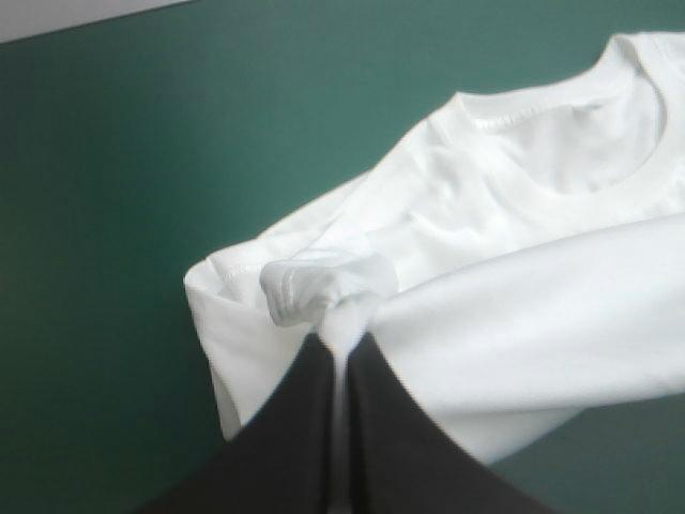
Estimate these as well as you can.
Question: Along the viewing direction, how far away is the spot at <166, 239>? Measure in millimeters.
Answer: 324 mm, roughly.

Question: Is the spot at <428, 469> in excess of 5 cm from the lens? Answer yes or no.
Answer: Yes.

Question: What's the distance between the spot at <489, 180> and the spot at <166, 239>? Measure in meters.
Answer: I get 0.199 m.

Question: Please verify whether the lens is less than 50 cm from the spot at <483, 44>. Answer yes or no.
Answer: Yes.

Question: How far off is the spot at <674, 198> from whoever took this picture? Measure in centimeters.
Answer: That's 31.4 cm.

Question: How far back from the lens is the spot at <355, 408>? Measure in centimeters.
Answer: About 8.8 cm.

